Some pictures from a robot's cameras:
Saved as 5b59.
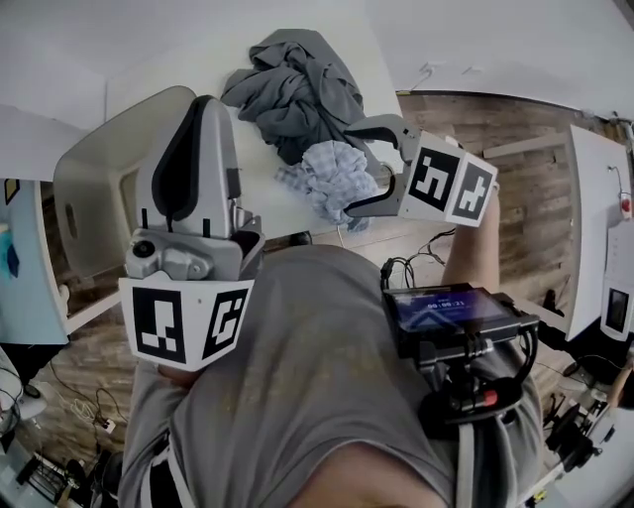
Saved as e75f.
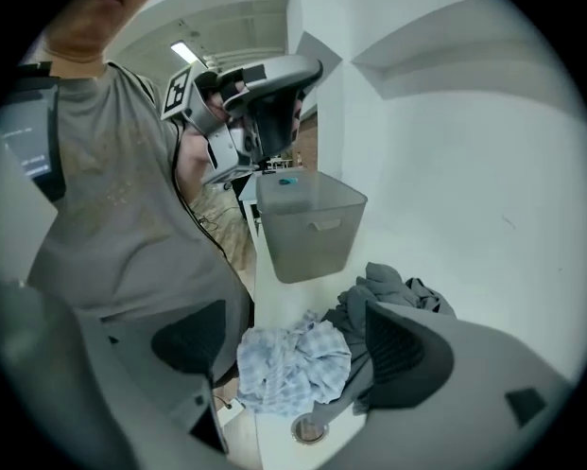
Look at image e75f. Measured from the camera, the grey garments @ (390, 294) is 25.4 cm away.
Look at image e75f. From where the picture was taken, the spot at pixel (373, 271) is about 36.3 cm away.
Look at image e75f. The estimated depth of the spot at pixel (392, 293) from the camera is 25.5 cm.
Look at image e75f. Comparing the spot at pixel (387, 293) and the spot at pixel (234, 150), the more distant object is the spot at pixel (387, 293).
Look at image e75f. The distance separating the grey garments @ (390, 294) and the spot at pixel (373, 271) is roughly 11.3 cm.
